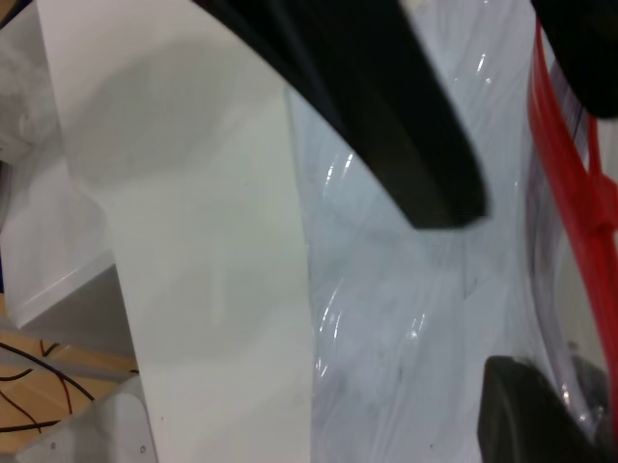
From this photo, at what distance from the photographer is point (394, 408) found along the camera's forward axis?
0.966 ft

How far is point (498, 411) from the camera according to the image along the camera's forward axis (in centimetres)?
10.1

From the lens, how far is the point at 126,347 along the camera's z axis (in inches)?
47.39

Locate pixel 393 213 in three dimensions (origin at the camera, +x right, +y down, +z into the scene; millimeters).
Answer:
(50, -13, 330)

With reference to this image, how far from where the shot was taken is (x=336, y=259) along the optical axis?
339 mm

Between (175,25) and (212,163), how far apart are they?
14.3 centimetres

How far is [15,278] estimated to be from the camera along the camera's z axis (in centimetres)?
102.1

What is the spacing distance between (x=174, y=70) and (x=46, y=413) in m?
0.998

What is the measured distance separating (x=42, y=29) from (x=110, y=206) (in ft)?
0.806

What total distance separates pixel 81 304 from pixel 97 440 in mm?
314

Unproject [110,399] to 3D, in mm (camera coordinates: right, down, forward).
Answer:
(-243, 206, 747)

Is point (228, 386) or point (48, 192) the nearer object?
point (228, 386)

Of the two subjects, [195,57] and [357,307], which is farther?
[195,57]

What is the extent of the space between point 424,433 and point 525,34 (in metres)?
0.206

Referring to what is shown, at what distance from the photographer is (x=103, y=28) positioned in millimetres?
530

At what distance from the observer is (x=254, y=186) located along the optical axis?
38.8 cm

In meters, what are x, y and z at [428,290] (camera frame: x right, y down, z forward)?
(0.064, 0.028, 0.305)

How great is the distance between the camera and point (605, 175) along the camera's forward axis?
0.266 metres

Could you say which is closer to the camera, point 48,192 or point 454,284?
point 454,284

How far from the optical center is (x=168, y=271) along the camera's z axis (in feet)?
1.325

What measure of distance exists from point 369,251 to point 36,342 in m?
1.051

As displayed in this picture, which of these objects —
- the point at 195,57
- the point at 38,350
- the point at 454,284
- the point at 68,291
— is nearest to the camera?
the point at 454,284

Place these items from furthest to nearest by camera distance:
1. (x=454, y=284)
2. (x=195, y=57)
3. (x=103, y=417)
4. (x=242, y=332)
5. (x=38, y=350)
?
(x=38, y=350)
(x=103, y=417)
(x=195, y=57)
(x=242, y=332)
(x=454, y=284)
